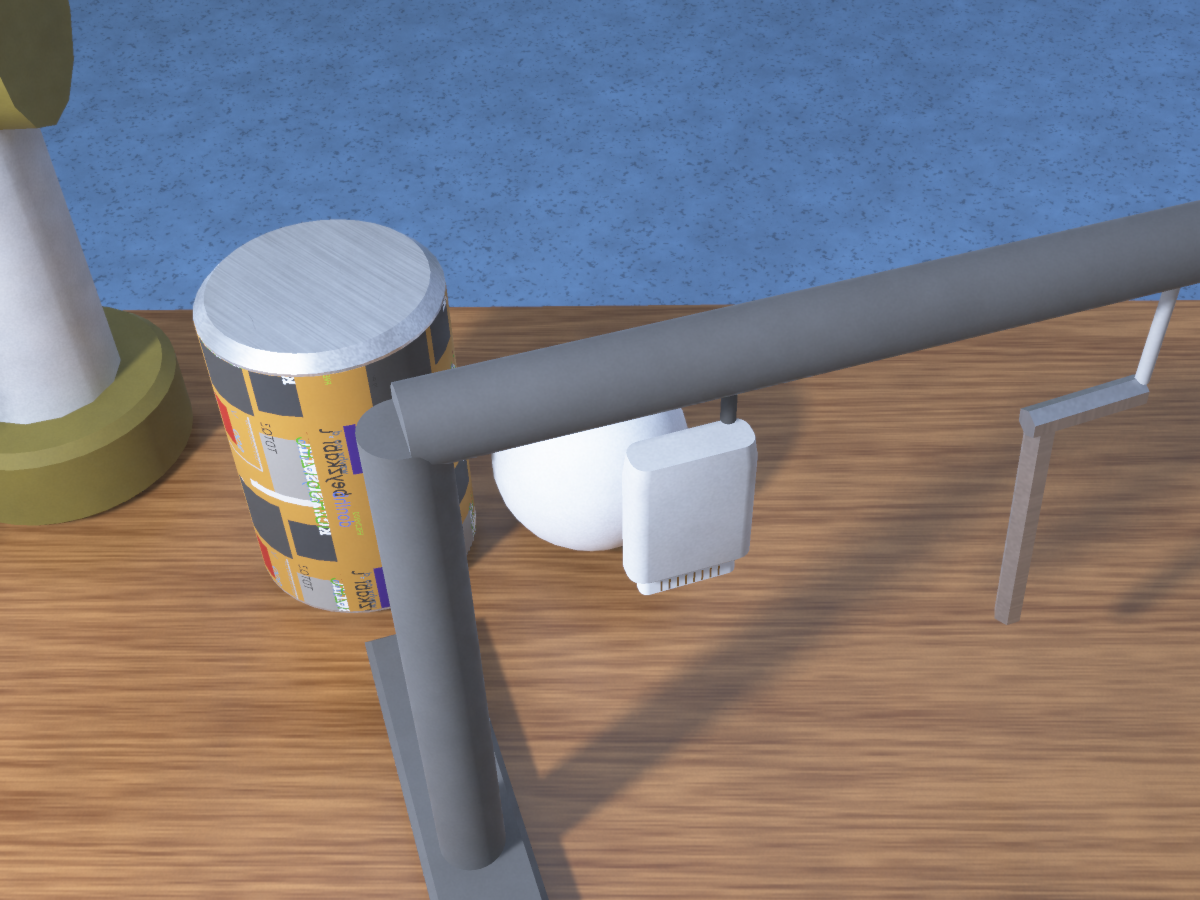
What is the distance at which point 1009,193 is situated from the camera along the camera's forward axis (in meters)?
1.837

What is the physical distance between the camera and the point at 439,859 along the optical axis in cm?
36.8

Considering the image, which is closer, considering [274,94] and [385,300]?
[385,300]

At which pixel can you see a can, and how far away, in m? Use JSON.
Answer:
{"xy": [308, 386], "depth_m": 0.376}

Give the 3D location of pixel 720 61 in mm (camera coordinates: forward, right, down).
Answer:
(2131, 190, -612)

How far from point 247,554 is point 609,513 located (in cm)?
13.3

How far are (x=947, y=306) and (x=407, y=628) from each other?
135 millimetres

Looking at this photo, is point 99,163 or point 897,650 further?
point 99,163

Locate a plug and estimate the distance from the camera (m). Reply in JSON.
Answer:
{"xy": [688, 504], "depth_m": 0.294}

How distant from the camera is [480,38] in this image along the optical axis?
7.249ft

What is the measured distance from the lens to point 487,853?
14.26 inches

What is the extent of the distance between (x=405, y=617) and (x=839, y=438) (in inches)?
9.84

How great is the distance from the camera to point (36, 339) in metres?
0.448

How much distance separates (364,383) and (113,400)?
14.3 centimetres

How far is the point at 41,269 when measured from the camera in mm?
436

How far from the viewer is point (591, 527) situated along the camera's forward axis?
1.410 ft

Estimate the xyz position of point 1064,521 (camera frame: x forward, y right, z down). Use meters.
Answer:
(0.469, 0.161, 0.025)

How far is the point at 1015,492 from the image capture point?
0.346m

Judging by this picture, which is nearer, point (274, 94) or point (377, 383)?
point (377, 383)
